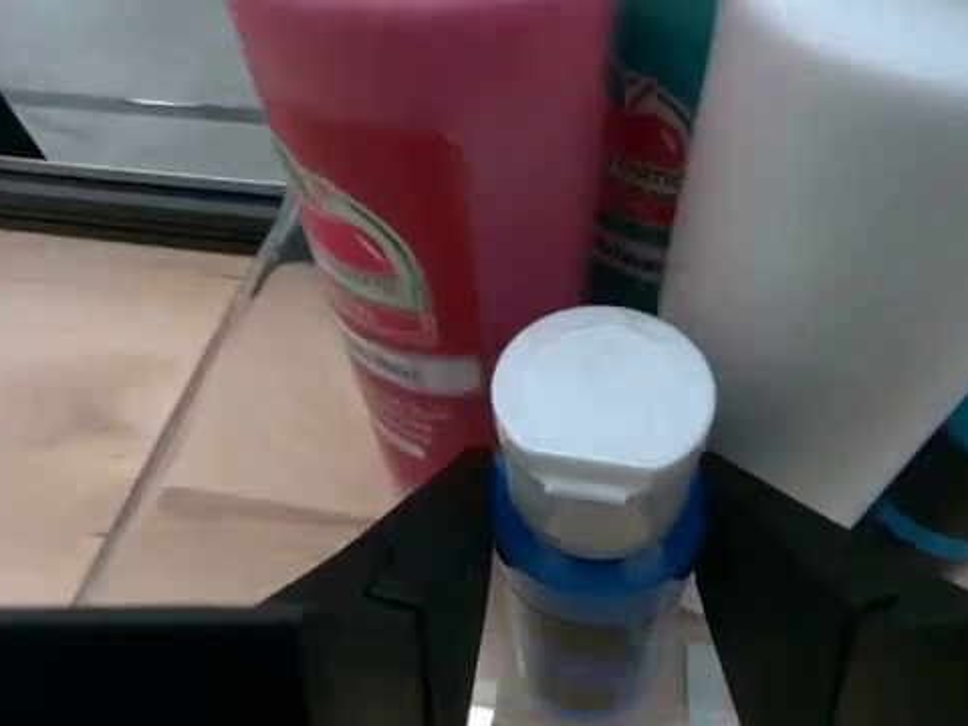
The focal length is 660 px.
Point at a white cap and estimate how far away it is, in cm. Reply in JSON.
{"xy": [601, 380], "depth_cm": 8.0}
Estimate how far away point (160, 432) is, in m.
0.20
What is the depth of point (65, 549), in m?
0.18
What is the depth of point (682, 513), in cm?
8.9
